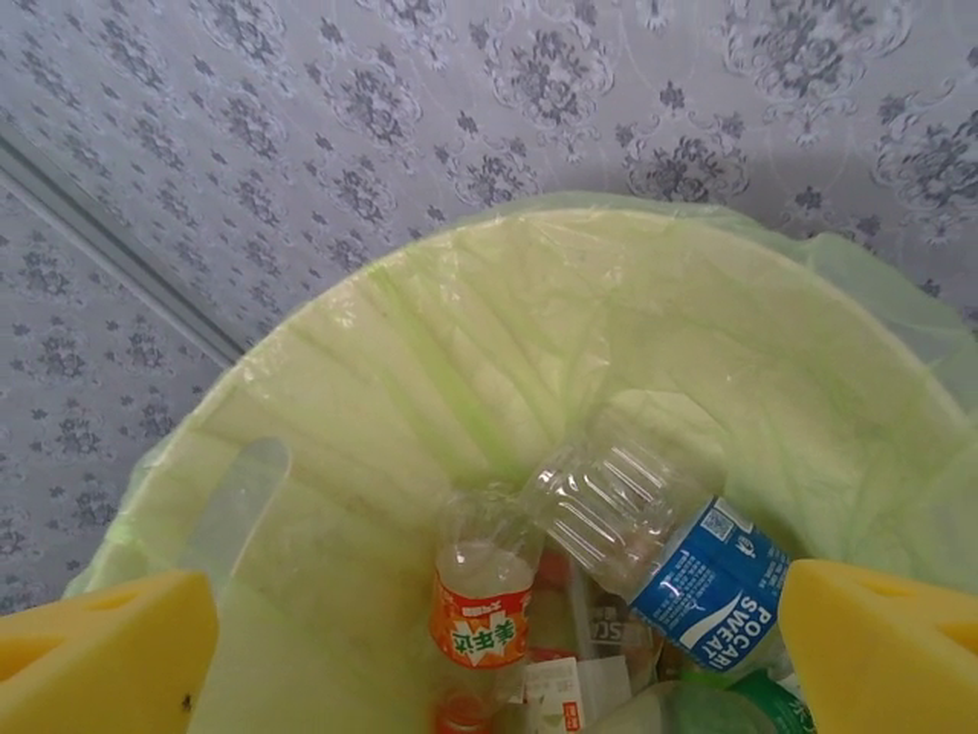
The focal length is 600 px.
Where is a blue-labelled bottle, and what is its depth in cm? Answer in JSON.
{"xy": [673, 551], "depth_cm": 26.7}
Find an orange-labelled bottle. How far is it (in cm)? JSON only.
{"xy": [483, 598], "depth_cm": 30.8}
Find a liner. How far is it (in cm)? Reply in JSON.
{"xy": [459, 354], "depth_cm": 28.1}
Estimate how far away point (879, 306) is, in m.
0.146
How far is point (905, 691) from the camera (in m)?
0.067
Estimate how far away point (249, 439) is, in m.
0.248
